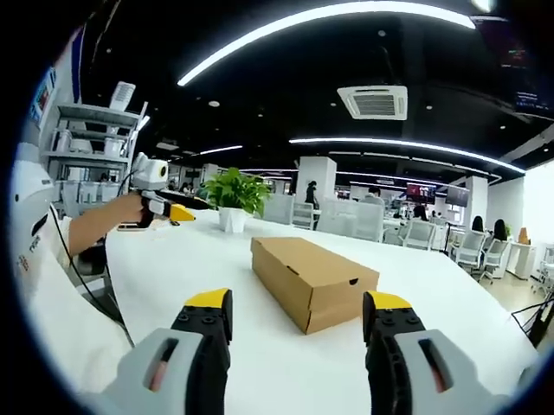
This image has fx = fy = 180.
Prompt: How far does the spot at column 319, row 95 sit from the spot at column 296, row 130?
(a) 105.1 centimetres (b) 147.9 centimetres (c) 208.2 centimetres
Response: b

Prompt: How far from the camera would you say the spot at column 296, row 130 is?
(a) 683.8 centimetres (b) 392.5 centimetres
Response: b

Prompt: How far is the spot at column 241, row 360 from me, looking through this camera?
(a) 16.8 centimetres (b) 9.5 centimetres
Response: a

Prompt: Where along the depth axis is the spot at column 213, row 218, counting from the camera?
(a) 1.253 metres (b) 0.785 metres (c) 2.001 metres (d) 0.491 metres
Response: a

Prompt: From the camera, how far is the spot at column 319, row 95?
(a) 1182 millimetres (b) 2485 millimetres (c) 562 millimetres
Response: b

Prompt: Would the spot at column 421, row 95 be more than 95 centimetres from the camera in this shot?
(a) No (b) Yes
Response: b

